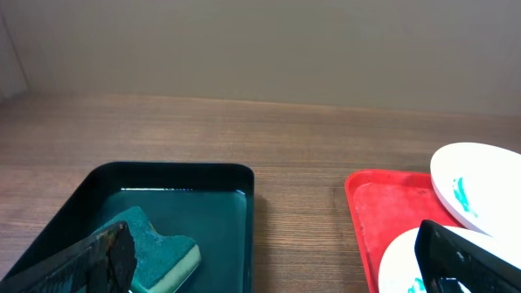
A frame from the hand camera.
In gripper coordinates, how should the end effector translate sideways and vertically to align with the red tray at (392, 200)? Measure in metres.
The sideways and vertical offset from the gripper's axis to the red tray at (392, 200) is 0.150 meters right and 0.161 meters down.

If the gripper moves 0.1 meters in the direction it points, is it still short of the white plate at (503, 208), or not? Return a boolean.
True

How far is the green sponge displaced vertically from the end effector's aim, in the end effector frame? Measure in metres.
It's 0.126 meters down.

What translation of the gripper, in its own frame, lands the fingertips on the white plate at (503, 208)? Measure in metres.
In the end effector's own frame, reaching the white plate at (503, 208) takes a move of 0.288 meters right, 0.165 meters down and 0.208 meters forward.

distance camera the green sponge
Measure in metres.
It's roughly 0.243 meters from the lens.

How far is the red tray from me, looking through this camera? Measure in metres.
The depth is 0.362 meters.

